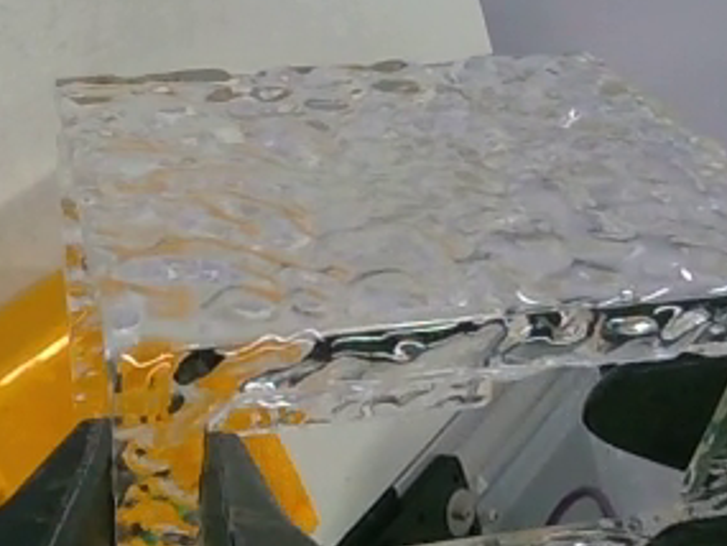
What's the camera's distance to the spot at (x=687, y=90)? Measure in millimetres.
668mm

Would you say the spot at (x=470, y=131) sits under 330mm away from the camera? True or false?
true

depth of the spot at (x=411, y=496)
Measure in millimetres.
597mm

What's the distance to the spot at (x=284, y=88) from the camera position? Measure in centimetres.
17.6cm

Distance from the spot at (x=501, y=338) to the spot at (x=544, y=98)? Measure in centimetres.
6.6cm

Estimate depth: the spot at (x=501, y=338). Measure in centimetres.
12.9cm

